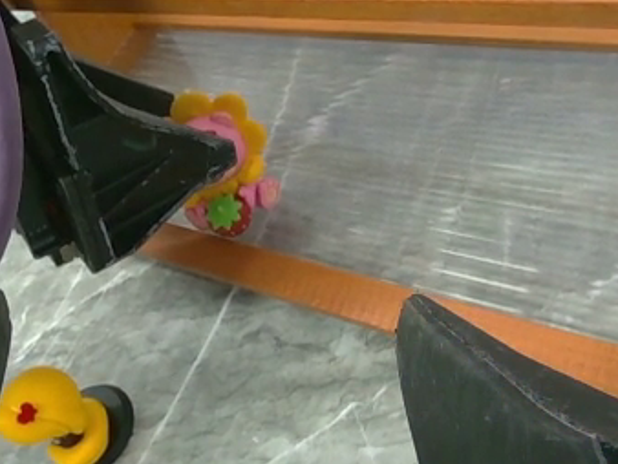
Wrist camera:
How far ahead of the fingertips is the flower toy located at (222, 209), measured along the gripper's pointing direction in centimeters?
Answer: 14.3 cm.
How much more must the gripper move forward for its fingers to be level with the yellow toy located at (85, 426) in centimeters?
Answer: 5.6 cm.
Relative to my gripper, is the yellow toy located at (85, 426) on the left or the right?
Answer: Left.
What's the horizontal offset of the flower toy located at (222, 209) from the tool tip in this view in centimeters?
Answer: Right by 0.4 cm.
